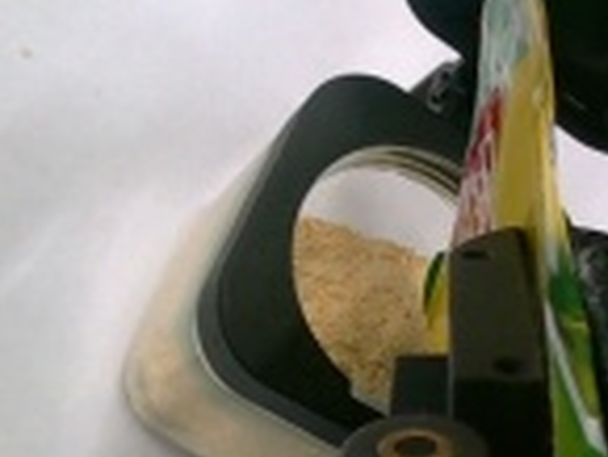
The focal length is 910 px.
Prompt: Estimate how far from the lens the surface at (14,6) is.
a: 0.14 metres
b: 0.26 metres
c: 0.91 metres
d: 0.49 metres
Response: b

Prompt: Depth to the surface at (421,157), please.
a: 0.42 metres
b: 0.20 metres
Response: b

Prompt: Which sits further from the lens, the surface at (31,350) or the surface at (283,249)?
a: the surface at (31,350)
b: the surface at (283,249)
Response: a

